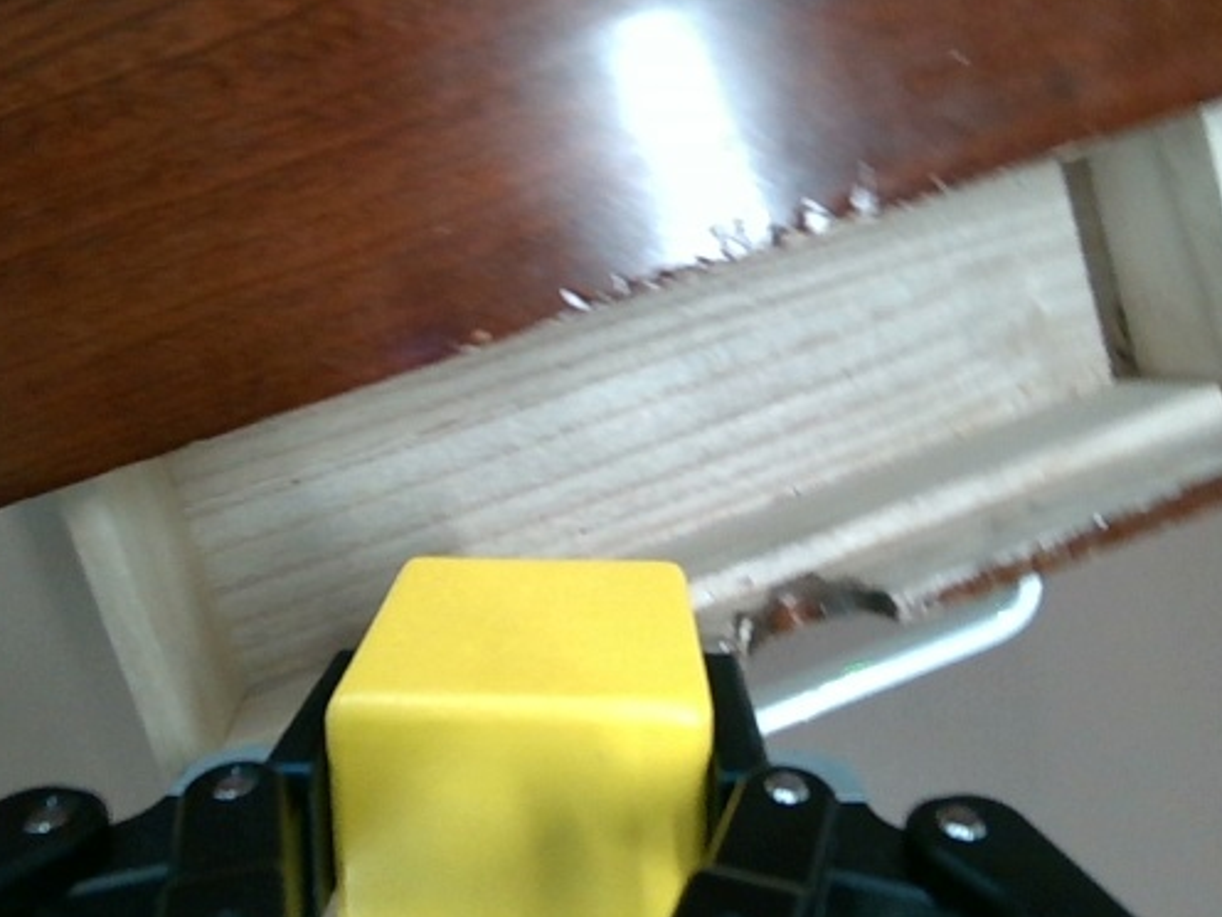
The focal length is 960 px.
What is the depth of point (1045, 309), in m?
0.312
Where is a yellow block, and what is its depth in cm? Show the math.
Position in the image: (518, 723)
Opposite edges: (331, 753), (708, 753)
Apparent size = 708 - 331 = 377 px
True size: about 4.8 cm
Depth = focal length * true size / apparent size = 960 * 4.8 / 377 = 12.2 cm
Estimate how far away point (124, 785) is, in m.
0.319
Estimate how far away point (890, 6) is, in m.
0.210
